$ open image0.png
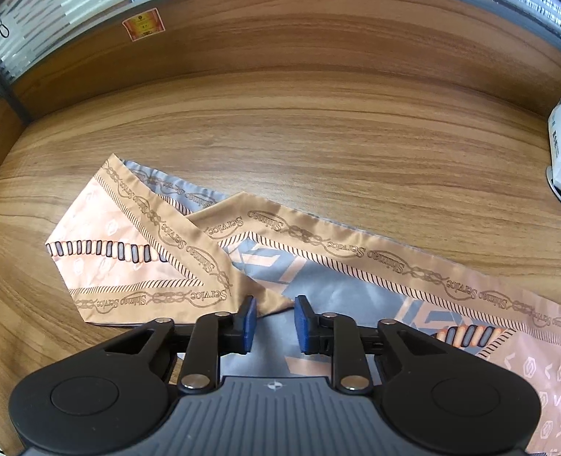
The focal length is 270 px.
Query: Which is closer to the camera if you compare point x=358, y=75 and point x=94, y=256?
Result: Closer: point x=94, y=256
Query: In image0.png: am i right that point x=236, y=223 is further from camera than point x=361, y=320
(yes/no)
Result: Yes.
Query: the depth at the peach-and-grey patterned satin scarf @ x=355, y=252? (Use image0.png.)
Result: Around 183 mm.
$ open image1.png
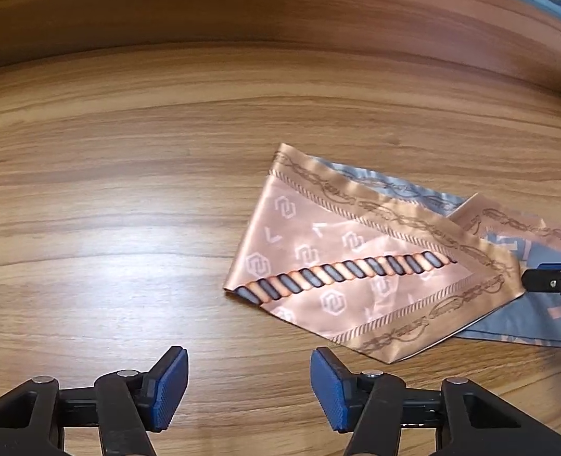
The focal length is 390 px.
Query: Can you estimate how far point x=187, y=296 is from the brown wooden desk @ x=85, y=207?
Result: 107 mm
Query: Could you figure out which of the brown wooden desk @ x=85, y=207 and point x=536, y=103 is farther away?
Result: Point x=536, y=103 is further.
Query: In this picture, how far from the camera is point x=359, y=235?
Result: Approximately 290 mm.
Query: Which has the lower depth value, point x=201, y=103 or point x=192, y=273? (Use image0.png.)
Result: Point x=192, y=273 is closer.
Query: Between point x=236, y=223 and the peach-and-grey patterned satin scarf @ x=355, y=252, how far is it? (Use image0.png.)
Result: The distance is about 91 mm.
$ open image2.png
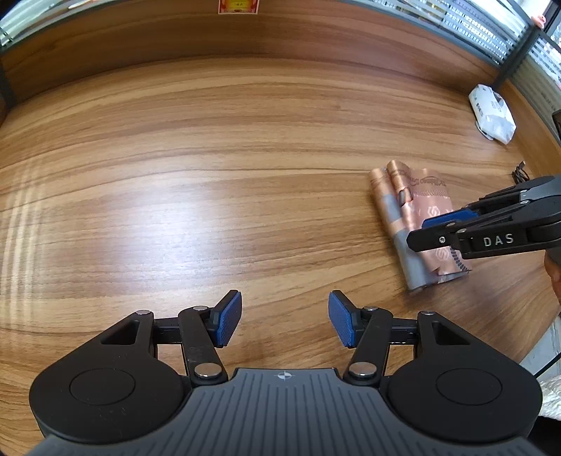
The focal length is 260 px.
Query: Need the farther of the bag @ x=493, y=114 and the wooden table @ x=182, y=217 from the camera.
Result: The bag is farther.
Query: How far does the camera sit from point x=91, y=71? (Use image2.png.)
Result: Point x=91, y=71 sits about 298 mm away.
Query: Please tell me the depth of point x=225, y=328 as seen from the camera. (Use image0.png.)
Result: Somewhere near 94 mm.
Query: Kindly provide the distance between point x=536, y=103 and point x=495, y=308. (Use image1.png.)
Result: Somewhere around 366 mm.
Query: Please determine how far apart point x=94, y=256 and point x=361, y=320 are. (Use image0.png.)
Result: Around 232 mm, point to point.
